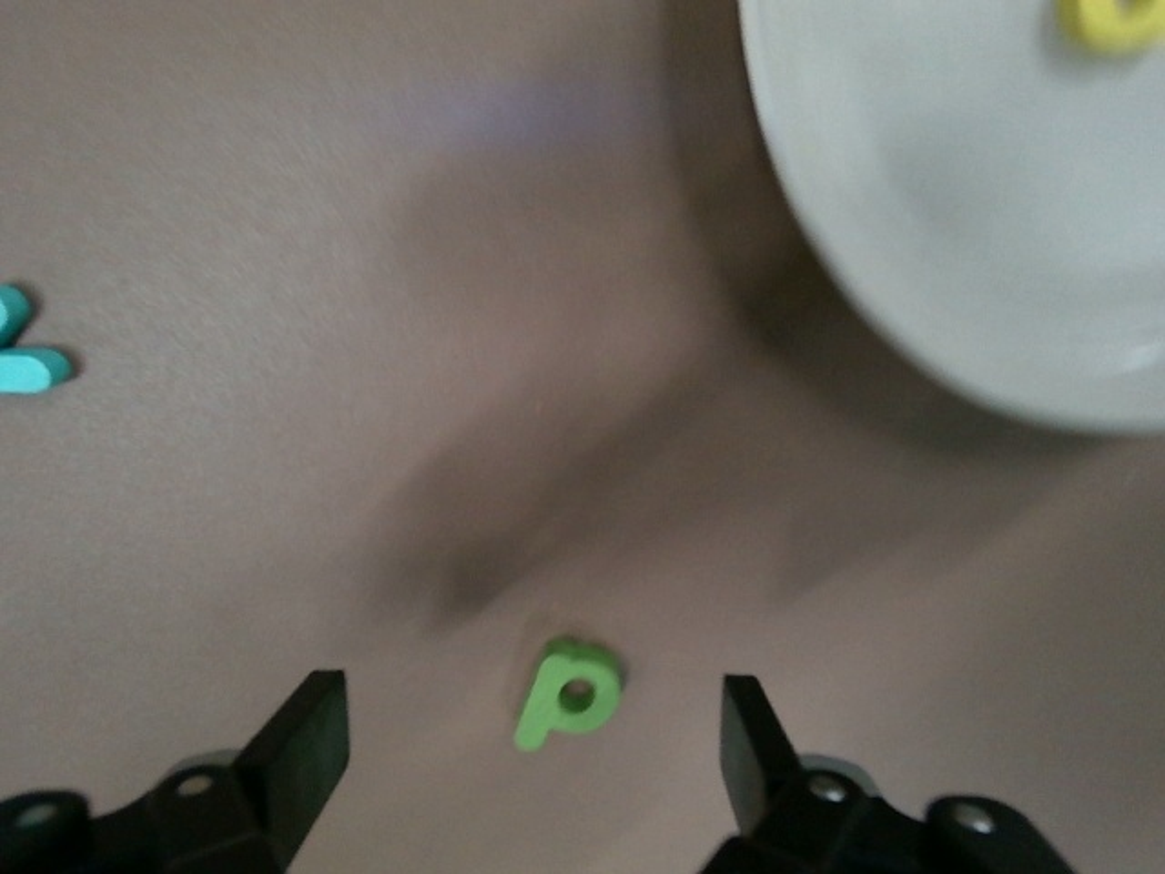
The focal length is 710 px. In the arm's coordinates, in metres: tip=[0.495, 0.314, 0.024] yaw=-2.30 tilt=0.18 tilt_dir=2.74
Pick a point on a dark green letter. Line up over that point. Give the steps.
Dark green letter: pixel (572, 689)
Where the gripper would land: (539, 626)
Gap right in the image: about 0.009 m
Gap up in the image: about -0.020 m
Image right, in the arm's axes = (cos(yaw), sin(yaw)) = (cos(-2.30), sin(-2.30)) = (-0.666, -0.746)
Image up, in the arm's axes = (-sin(yaw), cos(yaw)) = (0.746, -0.666)
Move = gap right * image right + gap up * image up = 0.009 * (-0.666, -0.746) + (-0.020) * (0.746, -0.666) = (-0.021, 0.007) m
Goal = tip + move = (0.495, 0.314) + (-0.021, 0.007) = (0.474, 0.321) m
Distance to move = sqrt((-0.021)^2 + 0.007^2) = 0.022 m
Already lined up (within 0.02 m)? 0.022 >= 0.02, so no
